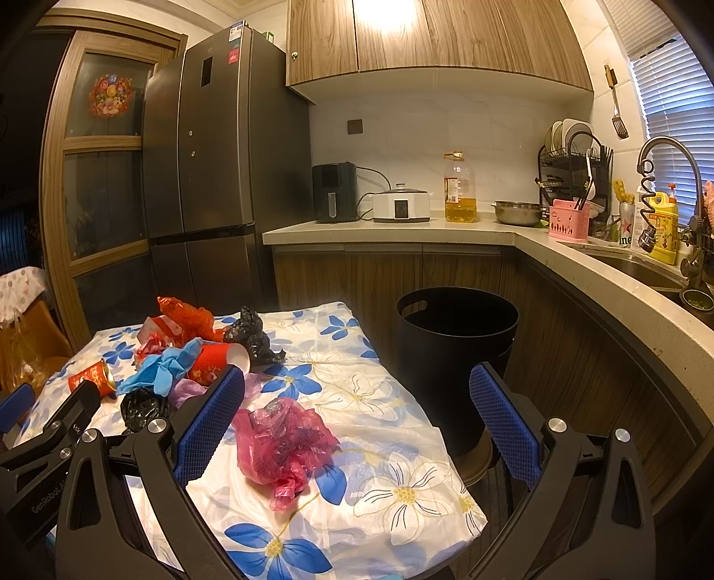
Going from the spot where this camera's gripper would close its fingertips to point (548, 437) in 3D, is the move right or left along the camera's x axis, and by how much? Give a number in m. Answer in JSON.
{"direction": "right", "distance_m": 0.057}

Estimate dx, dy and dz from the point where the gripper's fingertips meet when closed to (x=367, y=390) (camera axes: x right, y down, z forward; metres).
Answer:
(0.017, 0.108, 0.258)

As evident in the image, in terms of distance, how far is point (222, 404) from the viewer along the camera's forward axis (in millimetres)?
89

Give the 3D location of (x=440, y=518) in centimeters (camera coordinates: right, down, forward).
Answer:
(8.1, 21.5, 18.7)

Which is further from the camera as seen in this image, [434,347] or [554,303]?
[554,303]

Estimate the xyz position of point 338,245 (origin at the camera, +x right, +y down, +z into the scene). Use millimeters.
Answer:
(-62, -177, 1038)

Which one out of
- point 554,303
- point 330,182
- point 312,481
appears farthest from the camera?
point 330,182

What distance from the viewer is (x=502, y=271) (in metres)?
0.905

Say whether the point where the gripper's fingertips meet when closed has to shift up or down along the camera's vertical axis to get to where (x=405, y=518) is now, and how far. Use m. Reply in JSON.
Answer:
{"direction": "down", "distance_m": 0.178}

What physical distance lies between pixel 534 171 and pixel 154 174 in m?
2.007

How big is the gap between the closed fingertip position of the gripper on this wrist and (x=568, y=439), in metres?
0.098

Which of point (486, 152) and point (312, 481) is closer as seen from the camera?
point (312, 481)

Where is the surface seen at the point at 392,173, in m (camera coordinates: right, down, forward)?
(0.201, -0.647, 1.407)

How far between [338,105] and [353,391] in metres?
1.568

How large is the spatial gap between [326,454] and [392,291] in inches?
32.36

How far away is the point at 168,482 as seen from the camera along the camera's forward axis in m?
0.044

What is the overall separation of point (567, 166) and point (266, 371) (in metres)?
1.568

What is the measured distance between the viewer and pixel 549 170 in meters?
1.131

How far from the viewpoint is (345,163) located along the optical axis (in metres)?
1.269

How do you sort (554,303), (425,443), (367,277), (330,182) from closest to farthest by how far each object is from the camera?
(425,443) → (554,303) → (367,277) → (330,182)

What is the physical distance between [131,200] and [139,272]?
1.361 ft

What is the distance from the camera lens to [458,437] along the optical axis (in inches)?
17.62

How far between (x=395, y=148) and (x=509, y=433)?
1.542 m

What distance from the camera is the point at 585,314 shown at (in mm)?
402

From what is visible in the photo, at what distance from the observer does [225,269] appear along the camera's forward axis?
3.450ft

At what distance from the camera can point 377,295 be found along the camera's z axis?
1060mm

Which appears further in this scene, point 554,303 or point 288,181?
point 288,181
